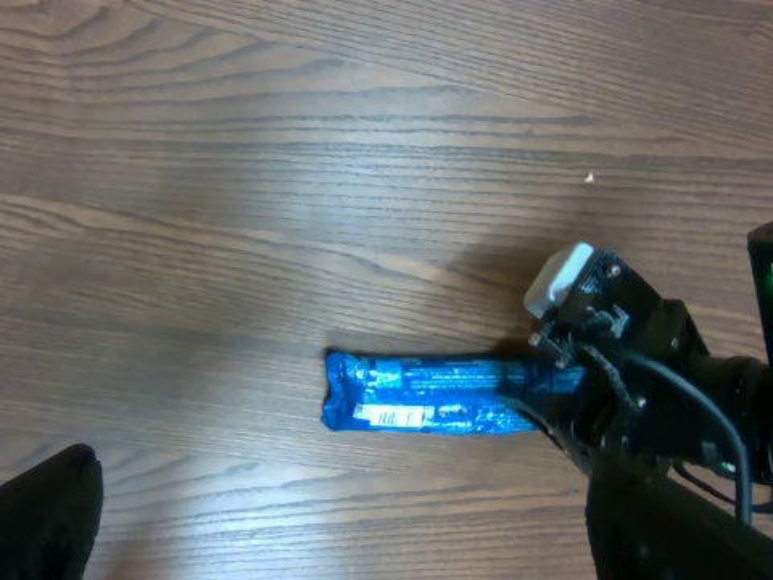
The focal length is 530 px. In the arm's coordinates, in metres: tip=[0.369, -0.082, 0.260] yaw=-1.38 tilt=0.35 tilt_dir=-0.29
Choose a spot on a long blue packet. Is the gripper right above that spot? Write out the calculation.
Long blue packet: pixel (416, 395)
Spot straight below the gripper: (272, 281)
Offset right in the image ~ 0.098 m
Offset up in the image ~ -0.081 m
Image right, in the arm's axes = (cos(yaw), sin(yaw)) = (cos(-1.38), sin(-1.38)) = (0.190, -0.982)
Image up, in the arm's axes = (-sin(yaw), cos(yaw)) = (0.982, 0.190)
Move = offset right * image right + offset up * image up = 0.098 * (0.190, -0.982) + (-0.081) * (0.982, 0.190) = (-0.061, -0.112) m
New position = tip + move = (0.369, -0.082) + (-0.061, -0.112) = (0.308, -0.194) m
Distance to move = sqrt((-0.061)**2 + (-0.112)**2) = 0.128 m
Lined up (within 0.02 m)? 0.128 >= 0.02, so no
